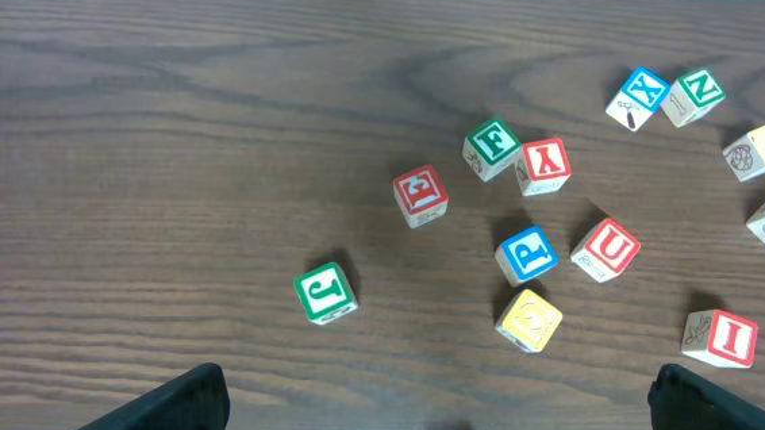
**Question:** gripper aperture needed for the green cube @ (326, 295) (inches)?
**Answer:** 1.2 in

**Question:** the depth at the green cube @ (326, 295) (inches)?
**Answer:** 11.1 in

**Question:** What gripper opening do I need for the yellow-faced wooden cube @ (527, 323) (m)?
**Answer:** 0.032 m

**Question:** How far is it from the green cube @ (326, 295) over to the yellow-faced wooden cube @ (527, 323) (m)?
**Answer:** 0.131 m

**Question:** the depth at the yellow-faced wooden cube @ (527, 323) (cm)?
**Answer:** 28.2 cm

